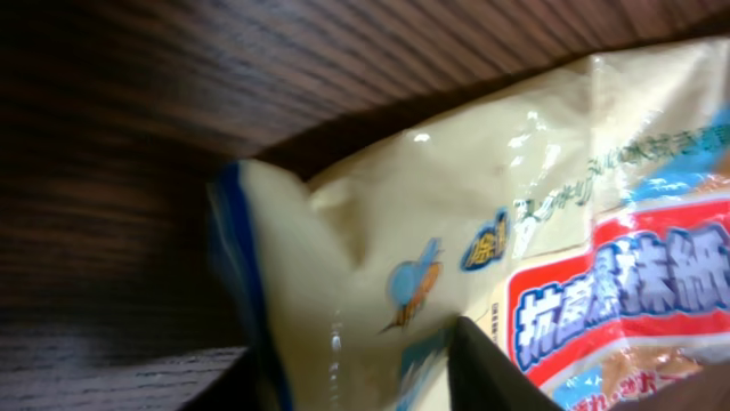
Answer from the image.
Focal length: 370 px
Depth of point (448, 337) from the viewer?
Answer: 9 centimetres
How far from the camera would you say point (165, 323) is?
Answer: 8 centimetres
Which is farther out, point (211, 306) or point (162, 89)?
Answer: point (211, 306)
Could you check if point (353, 163) is closer to the camera than 20 centimetres? Answer yes or no.
Answer: yes
Point (267, 24) — depth?
Answer: 7 centimetres
